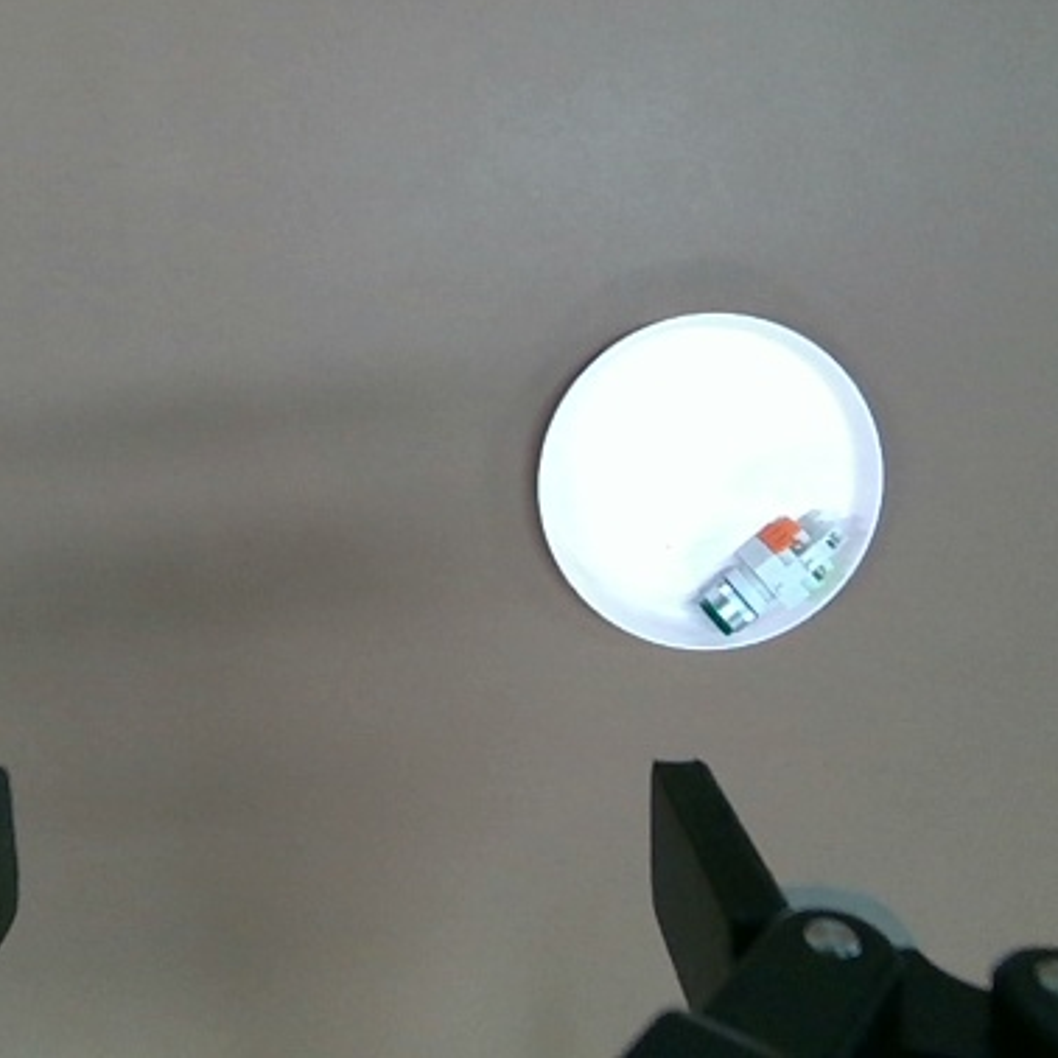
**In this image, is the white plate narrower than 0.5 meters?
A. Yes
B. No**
A

